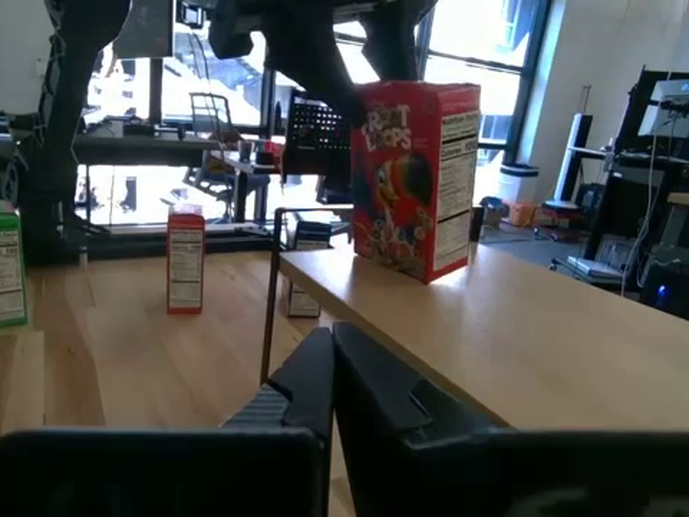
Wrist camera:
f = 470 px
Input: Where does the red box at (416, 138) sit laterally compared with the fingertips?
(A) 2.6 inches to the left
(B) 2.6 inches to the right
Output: (B)
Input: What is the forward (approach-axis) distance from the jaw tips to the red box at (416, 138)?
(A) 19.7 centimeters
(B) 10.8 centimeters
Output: (A)
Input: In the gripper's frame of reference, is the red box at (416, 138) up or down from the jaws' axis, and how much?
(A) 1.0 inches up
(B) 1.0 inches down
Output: (A)
